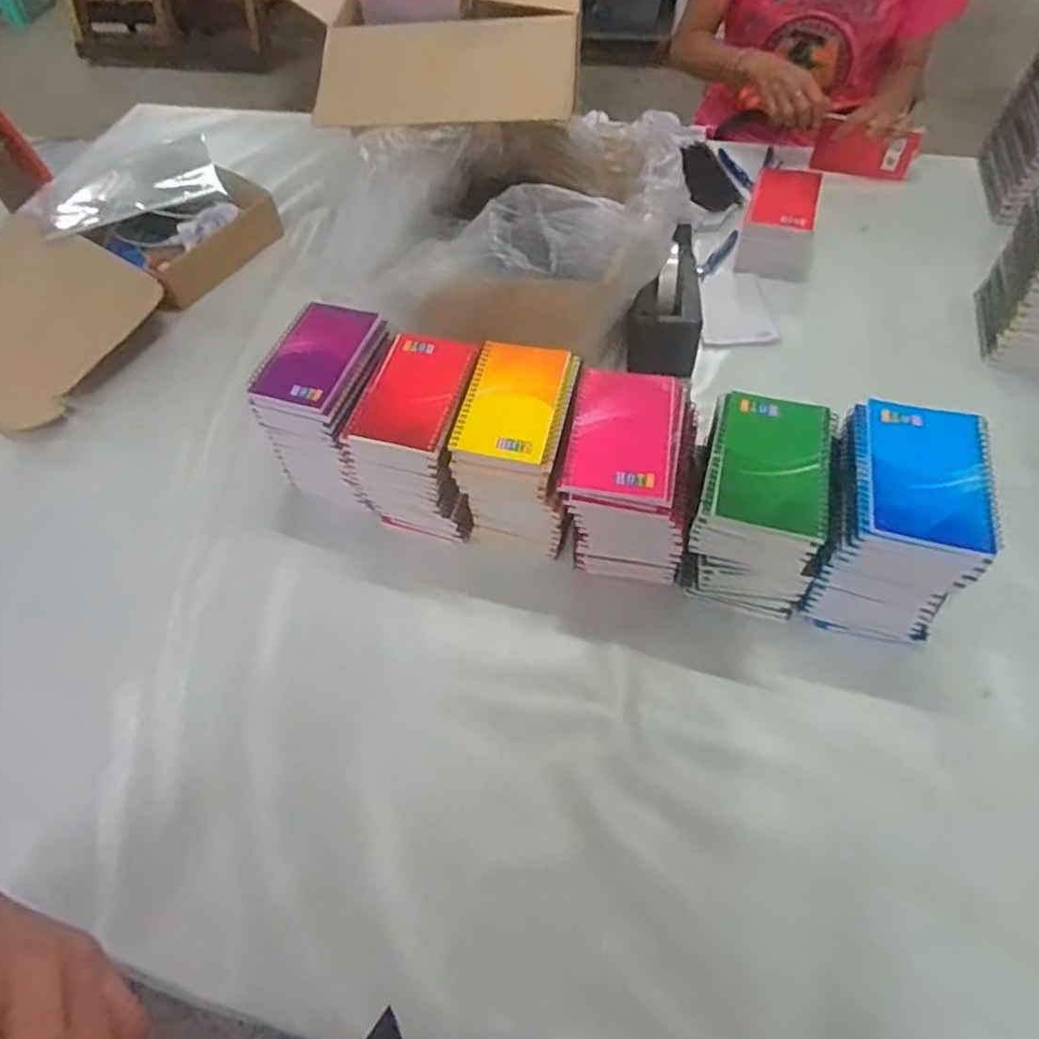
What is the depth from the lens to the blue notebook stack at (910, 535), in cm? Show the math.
Edge pixels: (939, 409), (884, 642)
Actual size across the line of sight ≈ 20.5 cm
Apparent size = √((939 − 884)² + (642 − 409)²) = 239 px
Focal length ≈ 710 px
Depth = focal length × actual size / apparent size = 710 × 20.5 / 239 = 60.9 cm
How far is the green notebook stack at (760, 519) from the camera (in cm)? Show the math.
Edge pixels: (786, 401), (742, 609)
Actual size across the line of sight ≈ 18.9 cm
Apparent size = √((786 − 742)² + (609 − 401)²) = 213 px
Depth = focal length × actual size / apparent size = 710 × 18.9 / 213 = 63.0 cm
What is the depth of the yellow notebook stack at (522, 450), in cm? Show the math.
Edge pixels: (519, 346), (501, 544)
Actual size across the line of sight ≈ 19.4 cm
Apparent size = √((519 − 501)² + (544 − 346)²) = 199 px
Depth = focal length × actual size / apparent size = 710 × 19.4 / 199 = 69.2 cm
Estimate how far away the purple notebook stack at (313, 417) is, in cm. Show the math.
Edge pixels: (325, 304), (307, 495)
Actual size across the line of sight ≈ 20.2 cm
Apparent size = √((325 − 307)² + (495 − 304)²) = 192 px
Depth = focal length × actual size / apparent size = 710 × 20.2 / 192 = 74.7 cm
